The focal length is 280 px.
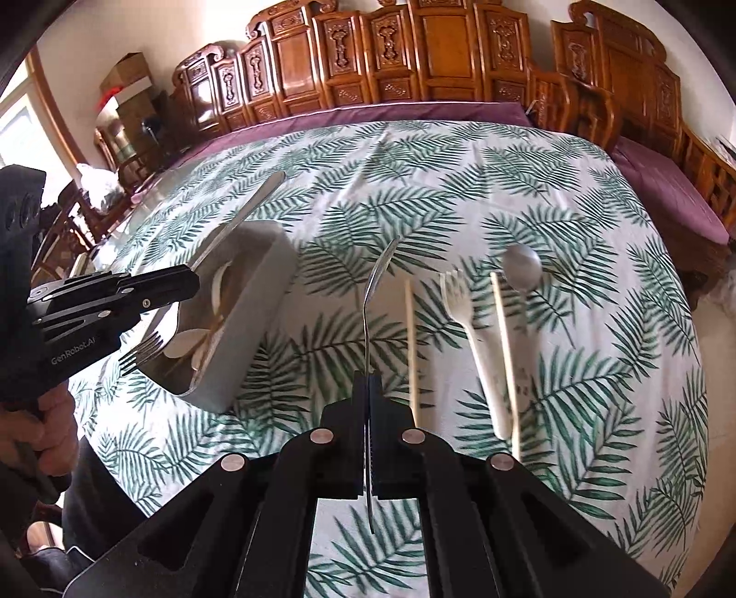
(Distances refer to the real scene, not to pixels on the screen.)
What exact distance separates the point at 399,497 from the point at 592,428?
20.2cm

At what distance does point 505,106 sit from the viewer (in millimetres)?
782

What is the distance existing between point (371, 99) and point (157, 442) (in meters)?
1.359

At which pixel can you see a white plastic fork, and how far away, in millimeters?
(465, 322), 237 millimeters

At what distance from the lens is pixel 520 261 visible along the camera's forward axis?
0.249 metres

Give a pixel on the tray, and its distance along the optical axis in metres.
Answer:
(272, 276), 0.271 metres

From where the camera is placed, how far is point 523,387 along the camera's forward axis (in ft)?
0.642

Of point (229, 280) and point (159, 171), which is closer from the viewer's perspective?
point (229, 280)

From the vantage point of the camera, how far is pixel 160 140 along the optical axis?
3.908ft

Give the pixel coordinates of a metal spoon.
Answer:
(373, 284)

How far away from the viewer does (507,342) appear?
0.216 meters

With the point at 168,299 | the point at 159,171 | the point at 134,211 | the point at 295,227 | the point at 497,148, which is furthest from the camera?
the point at 159,171

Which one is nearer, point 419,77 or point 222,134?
point 419,77

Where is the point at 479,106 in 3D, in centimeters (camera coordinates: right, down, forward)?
(42.9, -77.2, 80.6)

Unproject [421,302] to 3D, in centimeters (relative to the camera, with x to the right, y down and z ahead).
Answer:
(5.1, -0.8, 26.1)

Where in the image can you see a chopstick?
[412,345]

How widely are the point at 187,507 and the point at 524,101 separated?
134.2cm

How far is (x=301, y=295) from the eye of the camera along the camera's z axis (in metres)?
0.294

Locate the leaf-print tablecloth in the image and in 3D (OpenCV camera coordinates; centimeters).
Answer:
(460, 184), at (13.3, -17.7, 35.5)

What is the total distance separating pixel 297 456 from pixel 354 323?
19.5cm

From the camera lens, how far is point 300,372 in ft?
0.802

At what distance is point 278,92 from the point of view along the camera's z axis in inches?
42.18

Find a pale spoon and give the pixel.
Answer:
[522, 269]
